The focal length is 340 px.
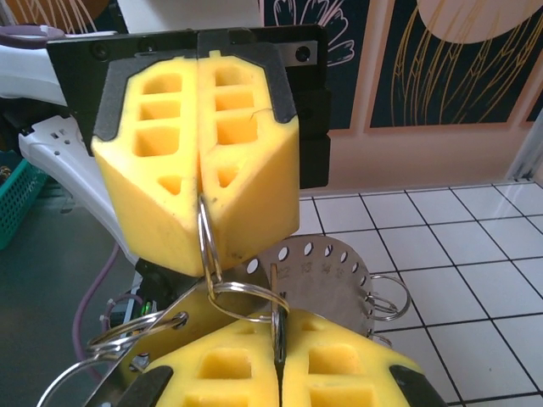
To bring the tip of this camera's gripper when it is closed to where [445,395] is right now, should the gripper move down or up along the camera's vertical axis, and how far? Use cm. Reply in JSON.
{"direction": "down", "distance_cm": 19.5}

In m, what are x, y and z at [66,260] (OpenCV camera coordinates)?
(-0.350, 0.092, 0.569)

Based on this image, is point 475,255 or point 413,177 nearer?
point 475,255

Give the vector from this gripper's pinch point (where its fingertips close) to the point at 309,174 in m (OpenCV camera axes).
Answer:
(0.015, -0.049, 0.056)

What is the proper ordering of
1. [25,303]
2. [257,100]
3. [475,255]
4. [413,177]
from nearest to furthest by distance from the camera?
[257,100], [25,303], [475,255], [413,177]

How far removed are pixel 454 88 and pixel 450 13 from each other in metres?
0.143

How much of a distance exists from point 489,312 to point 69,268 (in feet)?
2.181

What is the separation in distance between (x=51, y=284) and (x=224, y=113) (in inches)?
22.92

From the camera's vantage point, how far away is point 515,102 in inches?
27.26

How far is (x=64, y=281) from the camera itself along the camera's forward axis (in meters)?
0.536

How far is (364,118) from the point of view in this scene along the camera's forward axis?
2.232 ft

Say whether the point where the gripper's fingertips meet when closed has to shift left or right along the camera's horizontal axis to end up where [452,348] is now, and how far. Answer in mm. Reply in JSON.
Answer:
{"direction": "right", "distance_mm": 243}

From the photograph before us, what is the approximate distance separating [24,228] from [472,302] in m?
0.789

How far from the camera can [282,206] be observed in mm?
84

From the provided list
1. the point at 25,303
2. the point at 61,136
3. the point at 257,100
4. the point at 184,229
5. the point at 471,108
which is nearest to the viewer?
the point at 184,229

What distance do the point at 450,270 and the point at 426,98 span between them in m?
0.342

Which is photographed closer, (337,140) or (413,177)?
(337,140)

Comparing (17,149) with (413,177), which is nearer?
(17,149)

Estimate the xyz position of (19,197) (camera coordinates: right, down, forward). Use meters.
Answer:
(-0.471, -0.019, 0.619)

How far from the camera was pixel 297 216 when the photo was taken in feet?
0.304

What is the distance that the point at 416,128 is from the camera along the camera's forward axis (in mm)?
707

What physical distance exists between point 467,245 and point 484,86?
0.326m

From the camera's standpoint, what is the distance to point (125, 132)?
7.9cm

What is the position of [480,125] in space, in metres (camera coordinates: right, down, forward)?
(0.454, -0.176, 0.720)

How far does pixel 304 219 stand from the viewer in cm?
64.6

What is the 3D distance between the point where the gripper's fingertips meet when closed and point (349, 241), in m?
0.529

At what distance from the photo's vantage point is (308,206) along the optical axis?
675 mm
